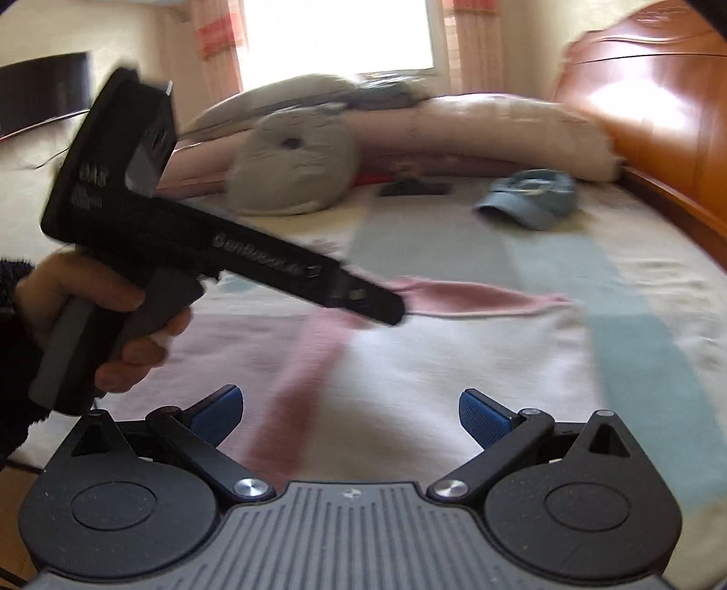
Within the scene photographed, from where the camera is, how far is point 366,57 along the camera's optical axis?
6.763ft

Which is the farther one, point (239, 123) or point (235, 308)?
point (239, 123)

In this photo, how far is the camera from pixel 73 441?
60 mm

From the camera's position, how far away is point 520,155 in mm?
721

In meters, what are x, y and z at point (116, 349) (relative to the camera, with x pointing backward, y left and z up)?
(-0.145, 0.122, -0.019)

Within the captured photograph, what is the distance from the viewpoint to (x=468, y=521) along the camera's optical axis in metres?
0.048

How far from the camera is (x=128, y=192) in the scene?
0.355 feet

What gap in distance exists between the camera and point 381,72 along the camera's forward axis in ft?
6.863

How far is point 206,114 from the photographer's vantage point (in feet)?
3.133

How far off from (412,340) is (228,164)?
92.0cm

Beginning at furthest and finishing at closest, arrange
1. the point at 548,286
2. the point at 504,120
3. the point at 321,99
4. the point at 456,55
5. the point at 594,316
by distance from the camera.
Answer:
the point at 456,55
the point at 321,99
the point at 504,120
the point at 548,286
the point at 594,316

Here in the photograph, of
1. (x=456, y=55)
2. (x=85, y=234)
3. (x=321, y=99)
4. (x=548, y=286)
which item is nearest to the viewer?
(x=85, y=234)

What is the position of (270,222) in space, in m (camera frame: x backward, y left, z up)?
(-0.658, 0.165, 0.182)

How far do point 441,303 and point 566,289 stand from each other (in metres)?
0.187

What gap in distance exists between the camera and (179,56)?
75.32 inches

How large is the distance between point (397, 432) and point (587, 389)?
127mm

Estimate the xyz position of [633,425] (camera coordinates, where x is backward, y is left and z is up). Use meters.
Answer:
(-0.186, -0.220, -0.088)

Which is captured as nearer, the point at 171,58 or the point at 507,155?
the point at 507,155

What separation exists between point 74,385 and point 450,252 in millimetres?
452

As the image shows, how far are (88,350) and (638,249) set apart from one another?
688 millimetres

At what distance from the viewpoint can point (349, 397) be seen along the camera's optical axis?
209 millimetres

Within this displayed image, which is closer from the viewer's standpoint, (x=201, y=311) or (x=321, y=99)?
(x=201, y=311)
